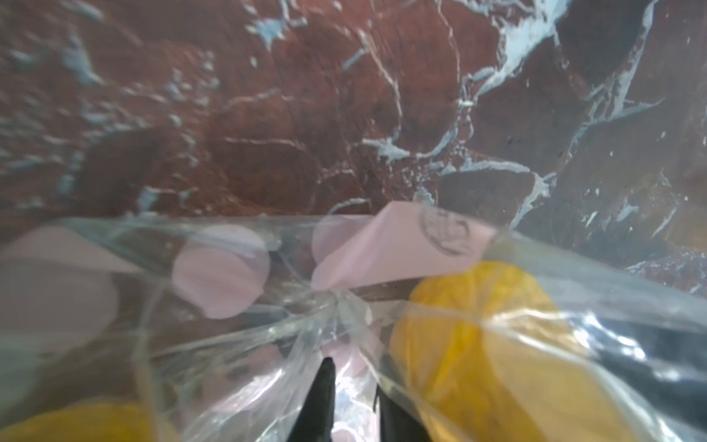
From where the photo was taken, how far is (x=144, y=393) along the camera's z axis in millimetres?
86

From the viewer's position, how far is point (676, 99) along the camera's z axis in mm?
169

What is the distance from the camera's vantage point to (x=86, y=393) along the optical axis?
0.08 meters

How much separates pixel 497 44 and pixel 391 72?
0.167ft

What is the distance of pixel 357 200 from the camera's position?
9.9cm

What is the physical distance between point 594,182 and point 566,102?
54mm

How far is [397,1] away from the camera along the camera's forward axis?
88mm

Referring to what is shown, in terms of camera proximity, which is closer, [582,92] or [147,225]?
[147,225]

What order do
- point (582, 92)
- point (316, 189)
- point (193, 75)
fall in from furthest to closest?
point (582, 92)
point (316, 189)
point (193, 75)

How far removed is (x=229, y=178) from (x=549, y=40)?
14.4 centimetres

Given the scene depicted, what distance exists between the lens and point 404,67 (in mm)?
94

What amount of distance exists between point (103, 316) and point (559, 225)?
201mm

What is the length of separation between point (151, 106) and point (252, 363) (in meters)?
0.08

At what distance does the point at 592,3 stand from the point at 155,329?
0.709ft

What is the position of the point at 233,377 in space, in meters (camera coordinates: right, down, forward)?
(-0.041, 0.050, 0.094)

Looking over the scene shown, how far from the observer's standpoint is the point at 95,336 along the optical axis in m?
0.08

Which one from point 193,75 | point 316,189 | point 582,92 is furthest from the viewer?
point 582,92

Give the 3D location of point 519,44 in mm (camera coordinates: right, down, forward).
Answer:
(70, -70, 111)

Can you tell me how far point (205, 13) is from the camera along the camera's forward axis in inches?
2.77

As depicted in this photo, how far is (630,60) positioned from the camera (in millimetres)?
142

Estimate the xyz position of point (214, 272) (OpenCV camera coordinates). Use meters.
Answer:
(-0.043, 0.015, 0.086)

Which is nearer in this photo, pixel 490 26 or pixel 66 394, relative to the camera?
pixel 66 394

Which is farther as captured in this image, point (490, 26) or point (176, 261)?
point (490, 26)
